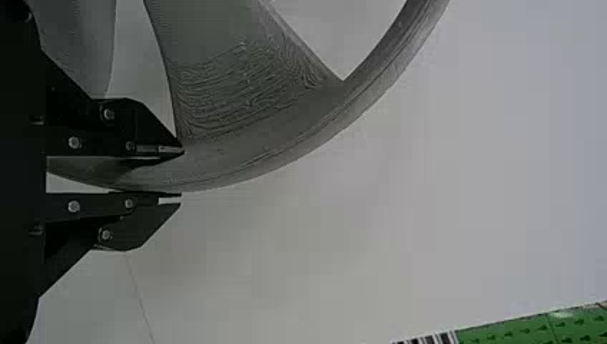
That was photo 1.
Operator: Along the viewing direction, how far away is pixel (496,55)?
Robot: Its depth is about 199 mm.
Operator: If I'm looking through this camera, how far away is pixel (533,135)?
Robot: Roughly 195 mm from the viewpoint.
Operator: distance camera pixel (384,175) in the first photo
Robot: About 222 mm from the camera.
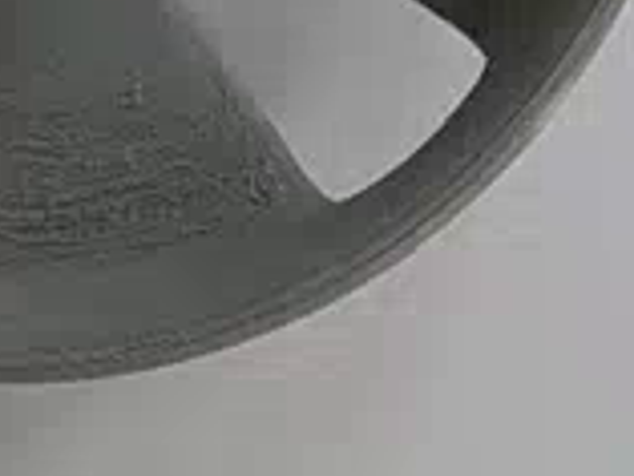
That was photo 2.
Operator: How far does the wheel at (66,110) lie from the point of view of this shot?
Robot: That's 180 mm.
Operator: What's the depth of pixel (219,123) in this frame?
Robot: That's 183 mm.
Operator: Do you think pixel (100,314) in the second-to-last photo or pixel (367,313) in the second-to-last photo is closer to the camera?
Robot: Looks like pixel (367,313) in the second-to-last photo.
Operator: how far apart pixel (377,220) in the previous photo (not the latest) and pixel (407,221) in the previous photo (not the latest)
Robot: Somewhere around 21 mm.
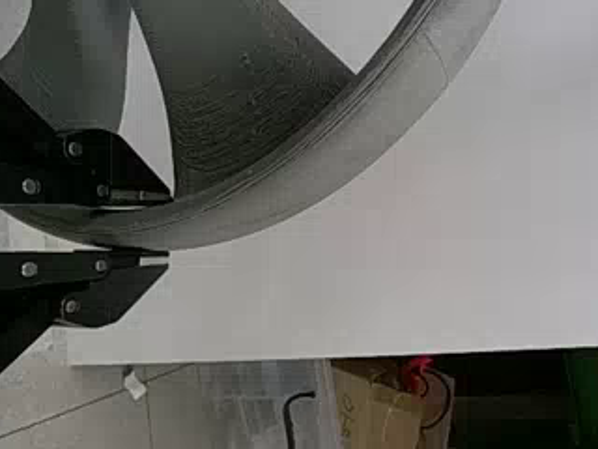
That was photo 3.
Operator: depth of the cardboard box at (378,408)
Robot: Maybe 717 mm.
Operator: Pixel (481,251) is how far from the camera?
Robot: Maybe 354 mm.
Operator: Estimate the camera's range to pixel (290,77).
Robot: Roughly 139 mm.
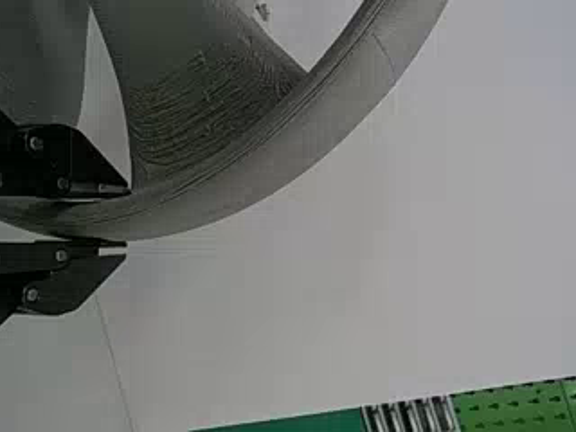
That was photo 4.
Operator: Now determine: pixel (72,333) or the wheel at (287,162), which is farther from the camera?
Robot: Pixel (72,333) is further.
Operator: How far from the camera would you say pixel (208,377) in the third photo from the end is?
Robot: I'd say 291 mm.
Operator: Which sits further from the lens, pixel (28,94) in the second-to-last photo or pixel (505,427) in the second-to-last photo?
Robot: Pixel (505,427) in the second-to-last photo, I'd say.
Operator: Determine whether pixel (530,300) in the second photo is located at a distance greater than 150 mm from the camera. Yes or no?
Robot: Yes
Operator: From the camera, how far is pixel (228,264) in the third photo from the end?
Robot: It's 180 mm away.
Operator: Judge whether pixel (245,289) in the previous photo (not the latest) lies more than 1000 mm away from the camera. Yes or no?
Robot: No
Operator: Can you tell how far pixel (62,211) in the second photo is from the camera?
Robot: It's 184 mm away.
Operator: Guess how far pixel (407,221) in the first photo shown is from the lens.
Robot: Somewhere near 219 mm.
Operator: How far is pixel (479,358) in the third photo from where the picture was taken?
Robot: Estimated at 1228 mm.
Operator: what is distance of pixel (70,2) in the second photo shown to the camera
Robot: 174 mm or so.
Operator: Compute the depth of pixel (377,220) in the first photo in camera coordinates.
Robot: It's about 225 mm away.
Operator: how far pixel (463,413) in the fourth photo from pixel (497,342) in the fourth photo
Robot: Roughly 987 mm.
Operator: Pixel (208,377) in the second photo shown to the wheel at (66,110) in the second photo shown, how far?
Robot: About 133 mm apart.
